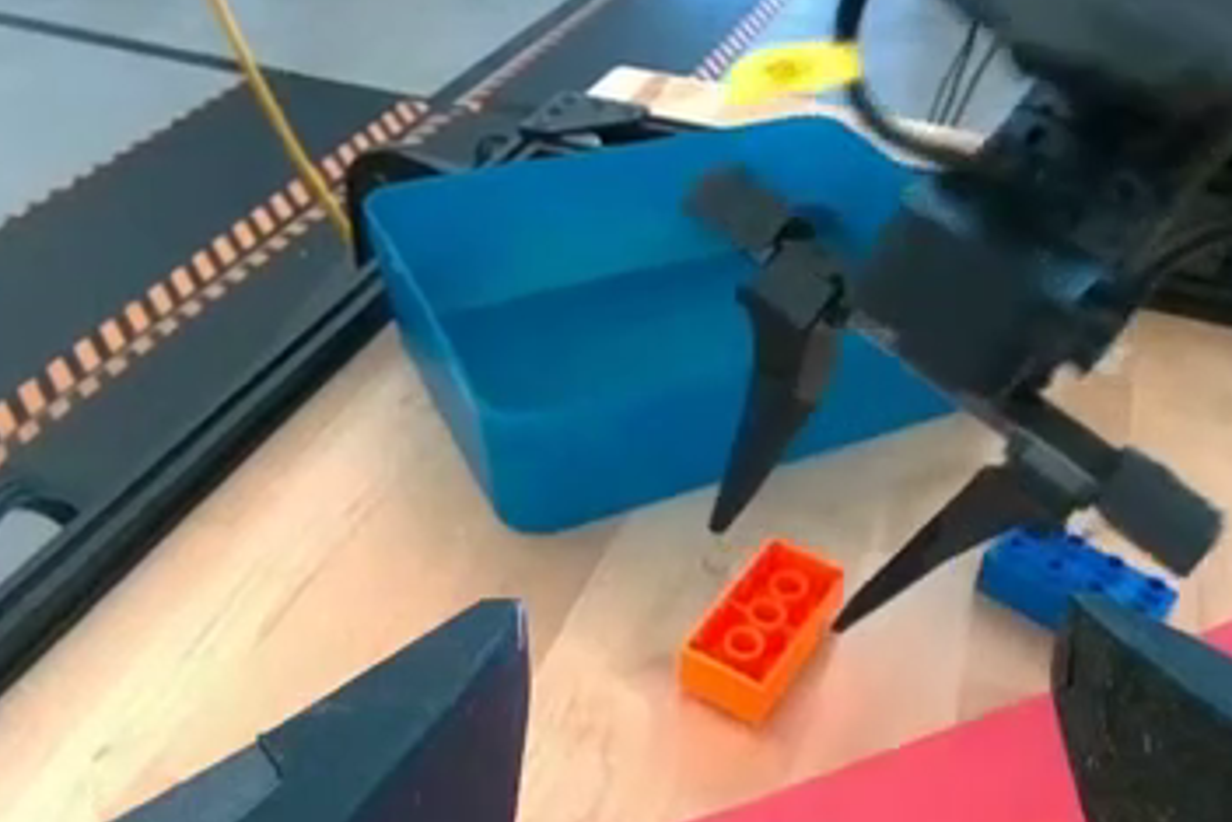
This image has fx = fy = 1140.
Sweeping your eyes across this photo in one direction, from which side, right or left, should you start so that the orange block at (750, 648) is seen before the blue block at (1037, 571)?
left
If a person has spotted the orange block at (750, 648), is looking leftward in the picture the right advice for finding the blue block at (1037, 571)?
no
